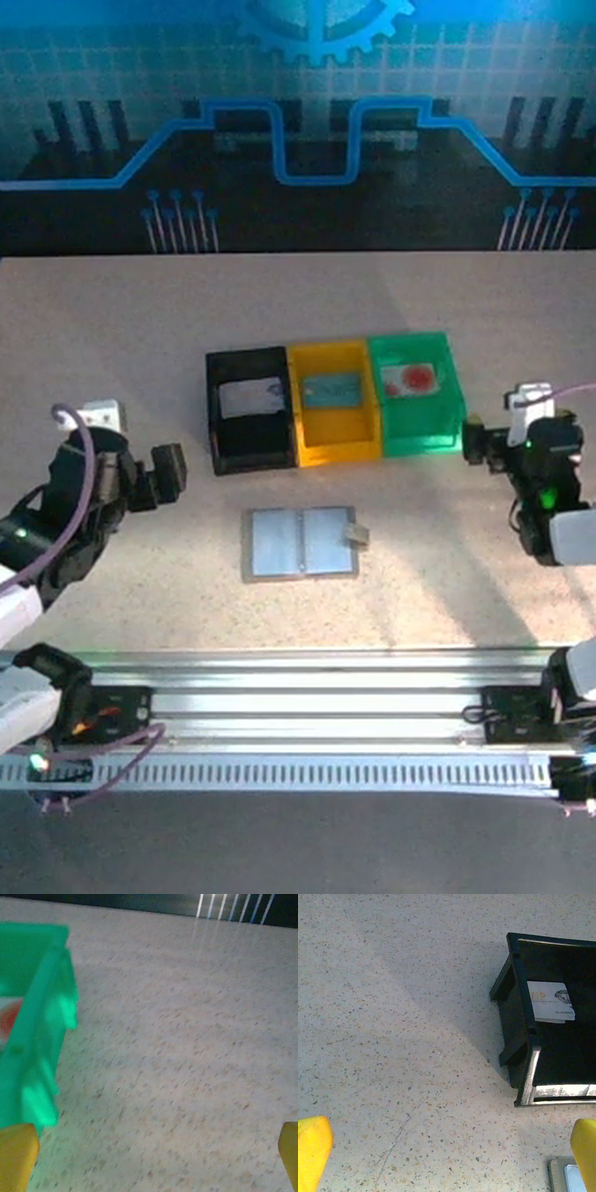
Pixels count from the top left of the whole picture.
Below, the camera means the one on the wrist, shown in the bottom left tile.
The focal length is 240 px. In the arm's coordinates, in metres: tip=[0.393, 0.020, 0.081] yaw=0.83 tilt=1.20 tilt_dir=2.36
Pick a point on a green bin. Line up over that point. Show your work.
Green bin: at (35, 1049)
Going straight down, the gripper lands at: (145, 1182)
Gap right in the picture ≈ -0.059 m
Gap up in the picture ≈ 0.041 m
Picture right, in the arm's axes = (cos(yaw), sin(yaw)) = (cos(0.83), sin(0.83)) = (0.675, 0.738)
Picture up, in the arm's axes = (-sin(yaw), cos(yaw)) = (-0.738, 0.675)
Move = gap right * picture right + gap up * picture up = -0.059 * (0.675, 0.738) + 0.041 * (-0.738, 0.675) = (-0.070, -0.016) m
New position = tip + move = (0.393, 0.020) + (-0.070, -0.016) = (0.323, 0.004) m
Length of the move = sqrt((-0.070)^2 + (-0.016)^2) = 0.072 m
Lined up to begin with (within 0.02 m)? 0.072 >= 0.02, so no
